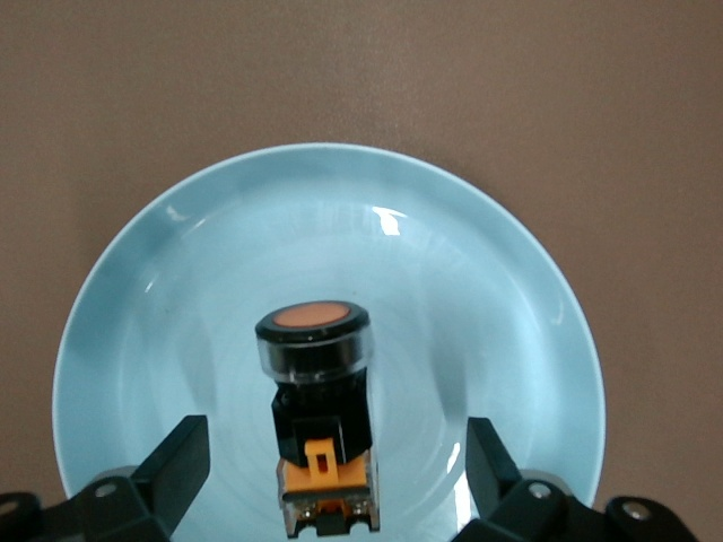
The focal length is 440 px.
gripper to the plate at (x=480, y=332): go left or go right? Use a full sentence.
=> The lateral correction needed for the plate at (x=480, y=332) is to the right.
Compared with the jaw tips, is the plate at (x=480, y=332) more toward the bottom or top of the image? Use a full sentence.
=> The plate at (x=480, y=332) is closer to the top edge than the jaw tips.
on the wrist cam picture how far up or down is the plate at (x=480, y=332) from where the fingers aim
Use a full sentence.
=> The up/down move of the end effector in its own frame that lines it up with the plate at (x=480, y=332) is 4.3 centimetres up.
